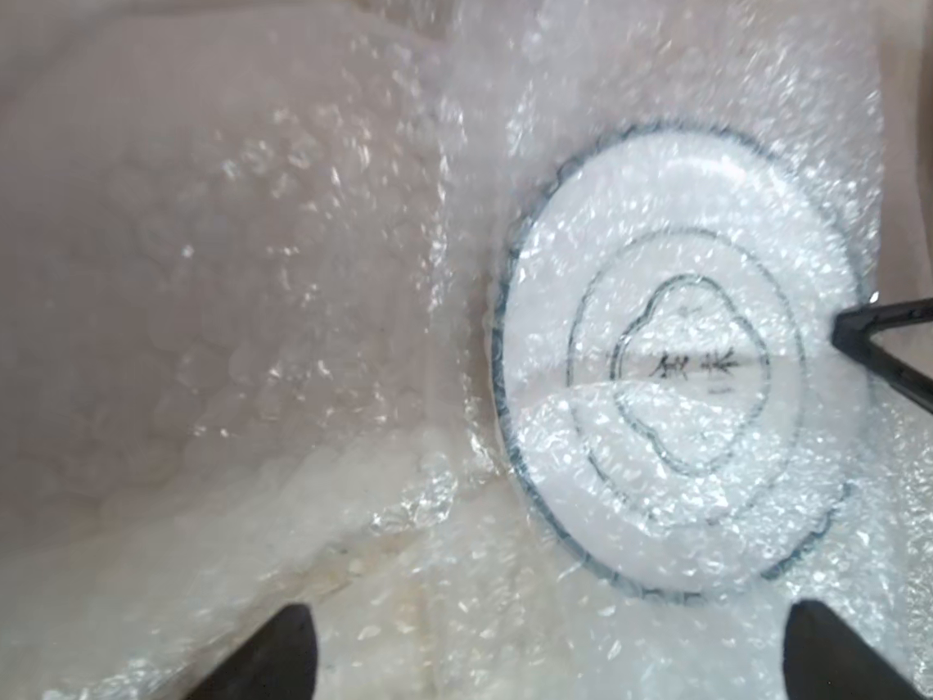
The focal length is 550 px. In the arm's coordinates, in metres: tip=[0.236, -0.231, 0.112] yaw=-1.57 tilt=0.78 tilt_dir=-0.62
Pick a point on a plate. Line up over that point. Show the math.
Plate: pixel (680, 396)
Where the gripper would land: (390, 521)
Error right in the image: about 0.118 m
Error up in the image: about 0.040 m
Image right, in the arm's axes = (cos(yaw), sin(yaw)) = (cos(-1.57), sin(-1.57)) = (0.001, -1.000)
Image up, in the arm's axes = (-sin(yaw), cos(yaw)) = (1.000, 0.001)
Move = error right * image right + error up * image up = 0.118 * (0.001, -1.000) + 0.040 * (1.000, 0.001) = (0.040, -0.118) m
New position = tip + move = (0.236, -0.231) + (0.040, -0.118) = (0.276, -0.349) m
Distance to move = sqrt(0.040^2 + (-0.118)^2) = 0.125 m
Lined up before moving (within 0.02 m)? 0.125 >= 0.02, so no
